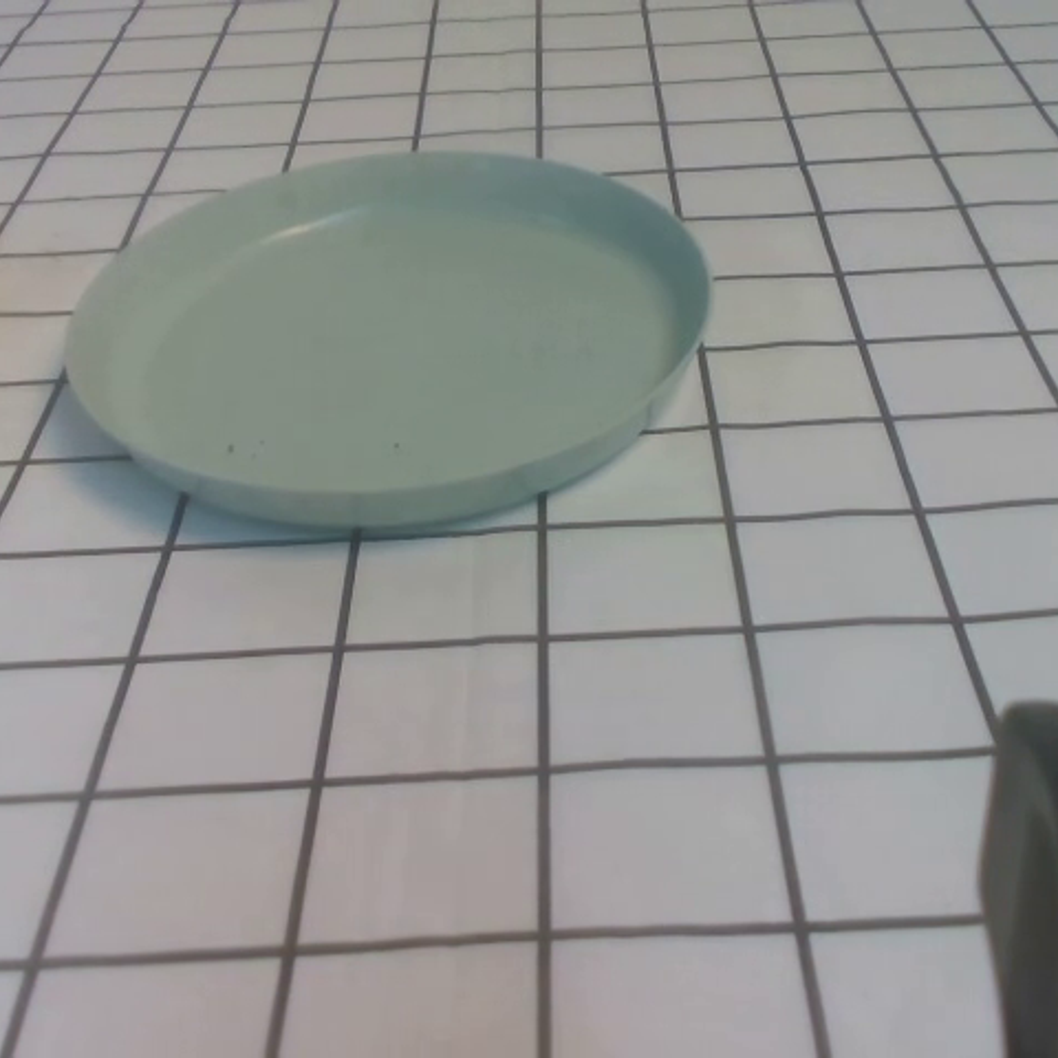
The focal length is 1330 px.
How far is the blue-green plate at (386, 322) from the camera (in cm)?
39.2
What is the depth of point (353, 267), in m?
0.457
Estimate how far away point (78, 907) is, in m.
0.277
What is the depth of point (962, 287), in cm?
44.6
